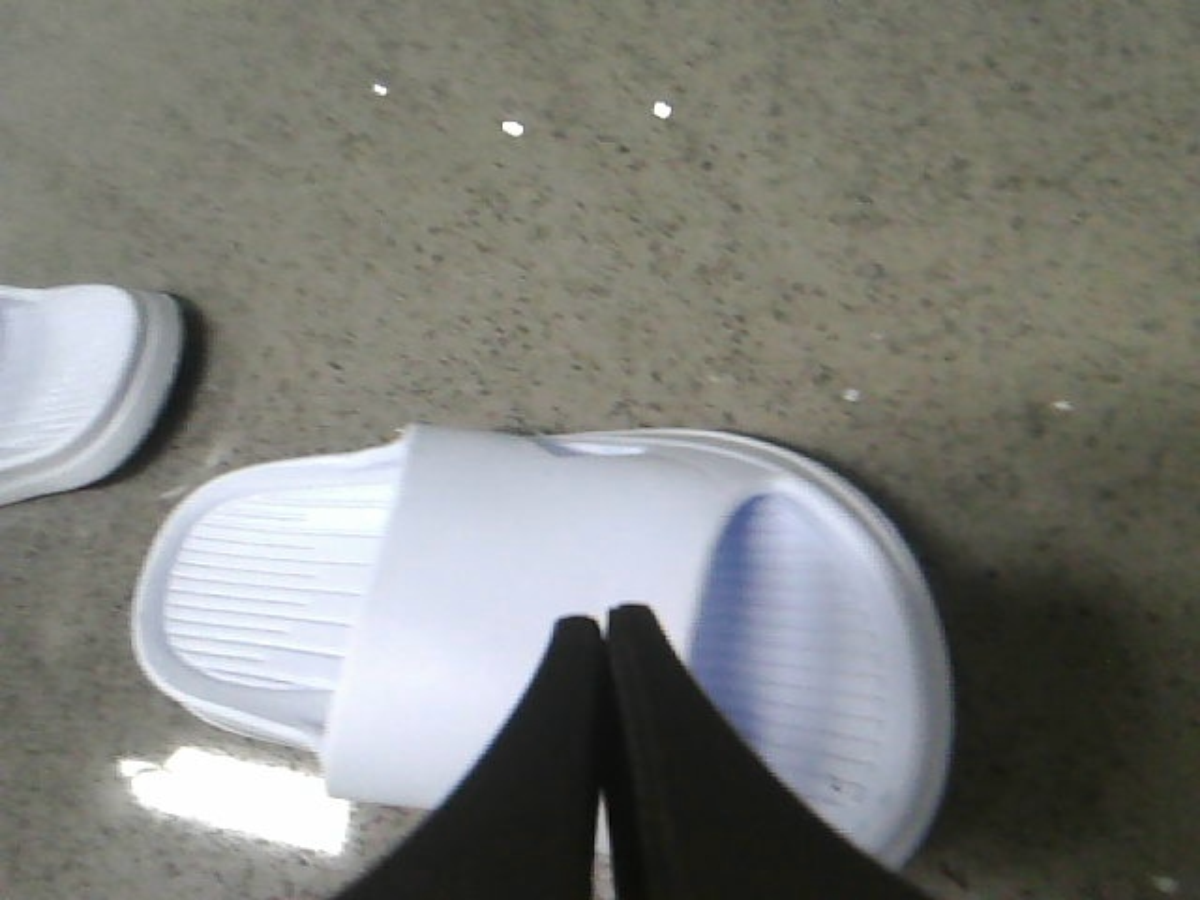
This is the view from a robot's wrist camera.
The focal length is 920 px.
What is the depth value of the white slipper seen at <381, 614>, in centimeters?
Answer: ~20.3 centimetres
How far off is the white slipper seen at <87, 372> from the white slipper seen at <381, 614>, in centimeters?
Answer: ~20.9 centimetres
